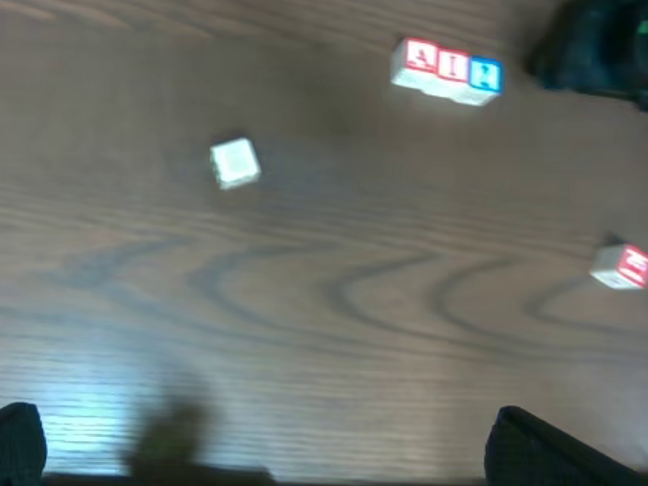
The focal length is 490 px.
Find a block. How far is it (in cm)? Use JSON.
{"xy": [623, 266], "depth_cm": 43.2}
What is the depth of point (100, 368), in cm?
38.7
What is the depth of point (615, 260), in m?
0.44
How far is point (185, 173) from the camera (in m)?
0.41
